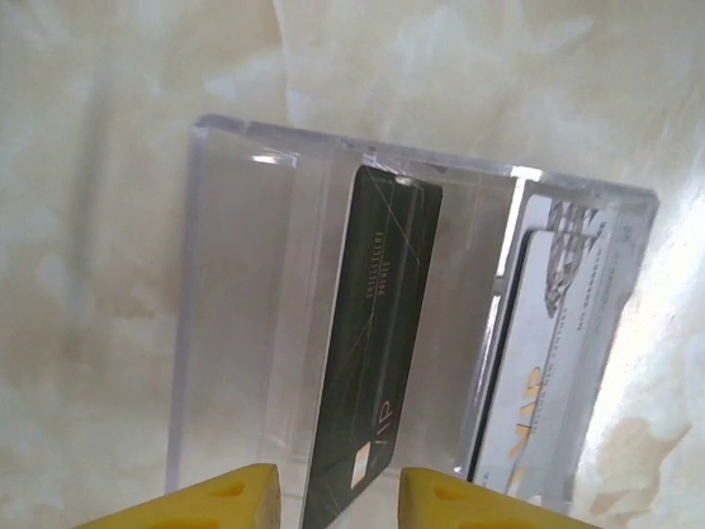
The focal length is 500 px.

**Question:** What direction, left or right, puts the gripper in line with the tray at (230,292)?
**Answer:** Left.

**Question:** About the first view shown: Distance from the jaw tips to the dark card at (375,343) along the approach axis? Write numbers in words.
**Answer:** Three centimetres.

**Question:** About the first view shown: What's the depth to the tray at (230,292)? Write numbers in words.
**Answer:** Sixteen centimetres.

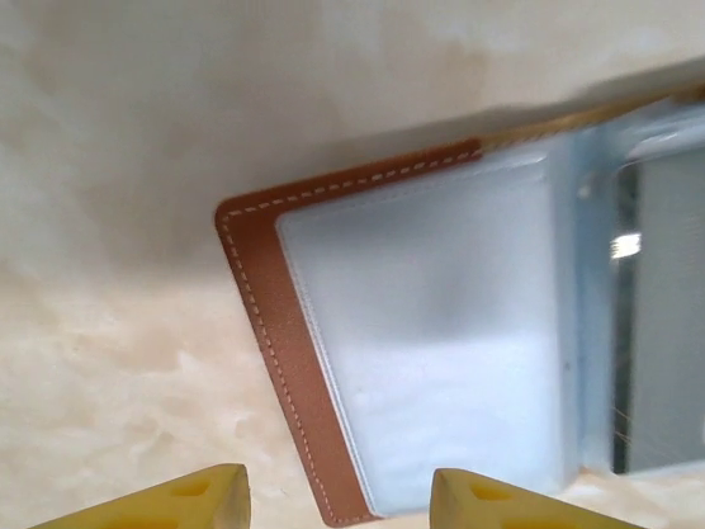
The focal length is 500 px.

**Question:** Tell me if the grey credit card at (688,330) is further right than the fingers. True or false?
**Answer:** True.

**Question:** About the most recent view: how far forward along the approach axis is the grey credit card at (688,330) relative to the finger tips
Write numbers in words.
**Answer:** Three centimetres.

